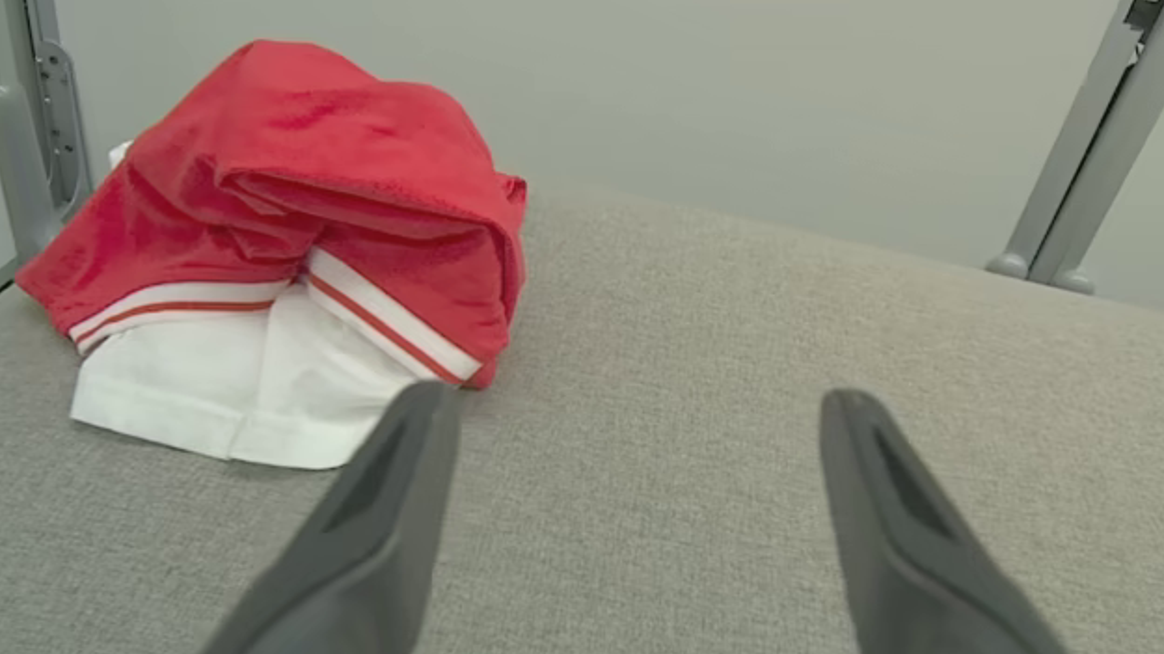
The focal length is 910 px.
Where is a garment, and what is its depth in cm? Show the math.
Position in the image: (284, 271)
Edges: (120, 430), (468, 121)
Span in pixels = √((468 − 120)² + (430 − 121)²) = 465 px
Actual span ≈ 16.3 cm
Distance = focal length × actual span ÷ span in pixels = 910 × 16.3 ÷ 465 = 31.9 cm
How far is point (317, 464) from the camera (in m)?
0.304
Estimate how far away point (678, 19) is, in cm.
80.9
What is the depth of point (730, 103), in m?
0.844
